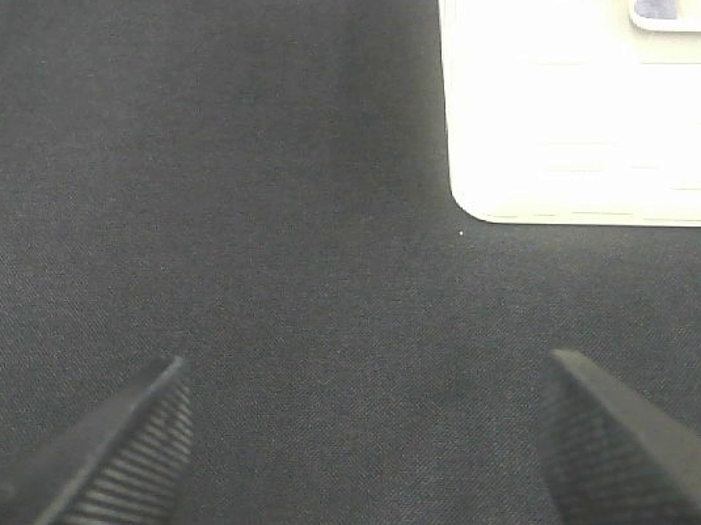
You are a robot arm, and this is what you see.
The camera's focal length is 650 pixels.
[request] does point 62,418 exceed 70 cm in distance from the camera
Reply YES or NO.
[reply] NO.
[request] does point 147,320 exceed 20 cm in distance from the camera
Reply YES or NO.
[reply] YES.
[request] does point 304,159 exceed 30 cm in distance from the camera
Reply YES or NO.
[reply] YES.
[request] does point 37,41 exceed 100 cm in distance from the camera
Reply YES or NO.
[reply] NO.
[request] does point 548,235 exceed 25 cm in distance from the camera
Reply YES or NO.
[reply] YES.
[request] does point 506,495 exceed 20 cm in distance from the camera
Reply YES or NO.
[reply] YES.
